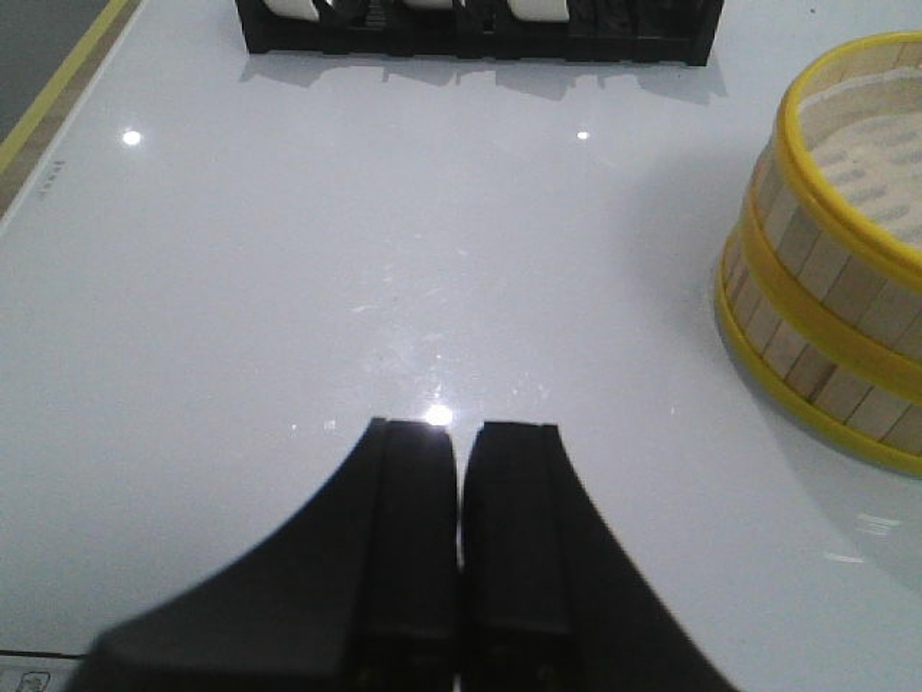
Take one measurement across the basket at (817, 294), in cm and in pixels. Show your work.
Real span ≈ 19.2 cm
Edges: (818, 59), (818, 430)
Apparent span = 430 − 59 = 371 px
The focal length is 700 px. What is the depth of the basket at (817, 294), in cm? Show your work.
Depth = focal length × real span / apparent span = 700 × 19.2 / 371 = 36.2 cm
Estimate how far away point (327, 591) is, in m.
0.073
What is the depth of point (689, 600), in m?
0.334
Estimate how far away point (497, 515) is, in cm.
9.1
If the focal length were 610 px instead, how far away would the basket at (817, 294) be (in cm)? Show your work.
Depth = focal length × real span / apparent span = 610 × 19.2 / 371 = 31.6 cm
